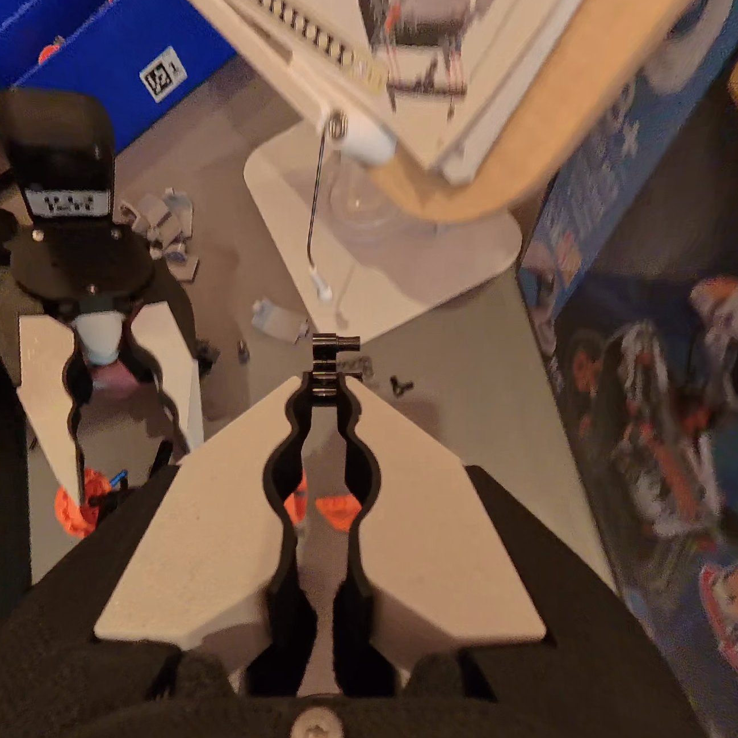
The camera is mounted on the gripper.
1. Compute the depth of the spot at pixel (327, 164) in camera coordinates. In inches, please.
16.5 inches
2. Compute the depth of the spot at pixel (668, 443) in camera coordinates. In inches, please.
7.9 inches
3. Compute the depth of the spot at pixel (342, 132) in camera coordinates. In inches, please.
7.9 inches
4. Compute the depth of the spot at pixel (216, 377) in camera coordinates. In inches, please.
14.4 inches
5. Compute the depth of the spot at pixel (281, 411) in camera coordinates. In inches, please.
4.3 inches
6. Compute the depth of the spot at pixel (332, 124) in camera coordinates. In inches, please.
7.9 inches
